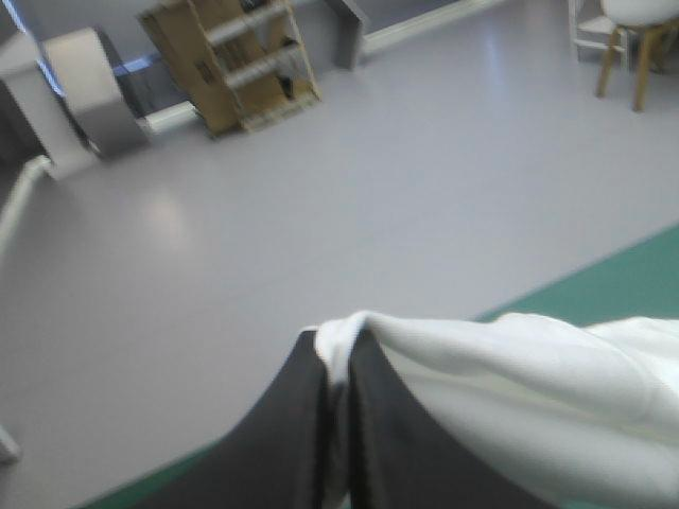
The spot at pixel column 580, row 292 is at a depth of 75.3 cm.
Depth comparison of the spot at pixel column 357, row 409 and the spot at pixel column 371, row 37: the farther is the spot at pixel column 371, row 37.
Looking at the spot at pixel column 215, row 118 and the spot at pixel column 144, row 484, the one further back is the spot at pixel column 215, row 118.
The spot at pixel column 330, row 340 sits 10.9 cm from the camera.
The camera sees the spot at pixel column 303, row 470 at a depth of 6.7 cm.
The distance from the spot at pixel column 303, row 470 to the spot at pixel column 357, row 409 is 2.3 cm.
